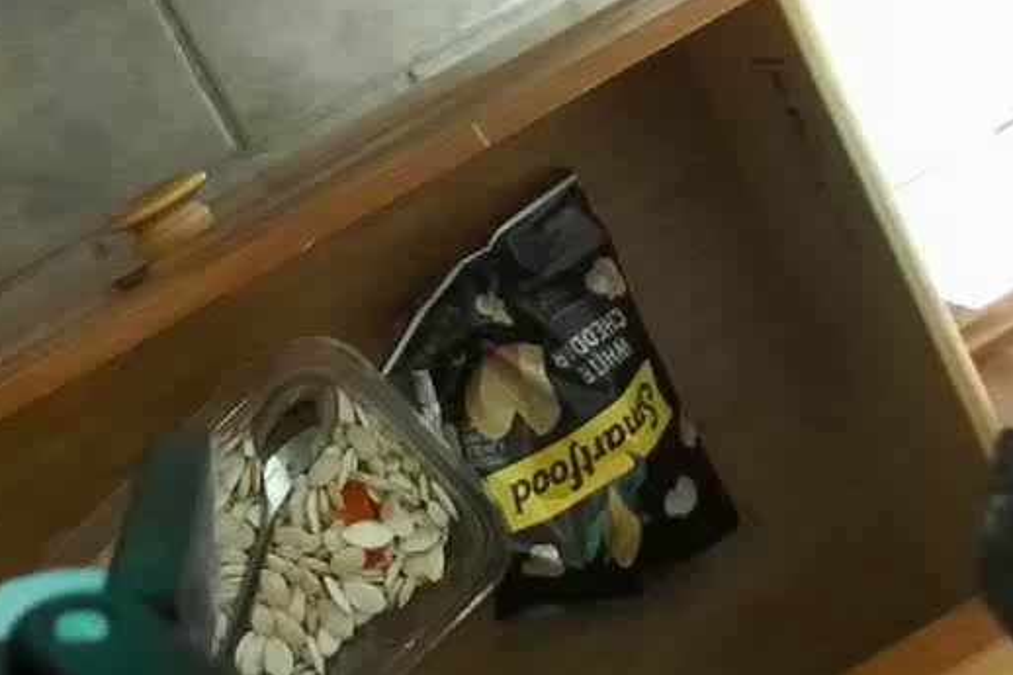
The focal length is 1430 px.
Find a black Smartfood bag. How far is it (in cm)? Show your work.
Position in the image: (527, 366)
Edges: (474, 254), (632, 590)
Size in pixels = sqrt((632 - 474)^2 + (590 - 254)^2) = 371 px
Physical size ≈ 15.8 cm
Depth = focal length * physical size / size in pixels = 1430 * 15.8 / 371 = 60.9 cm
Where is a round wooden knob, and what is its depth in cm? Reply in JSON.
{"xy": [169, 216], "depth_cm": 55.5}
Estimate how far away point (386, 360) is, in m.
0.622
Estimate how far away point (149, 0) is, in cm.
118.2
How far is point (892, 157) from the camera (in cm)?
129.6
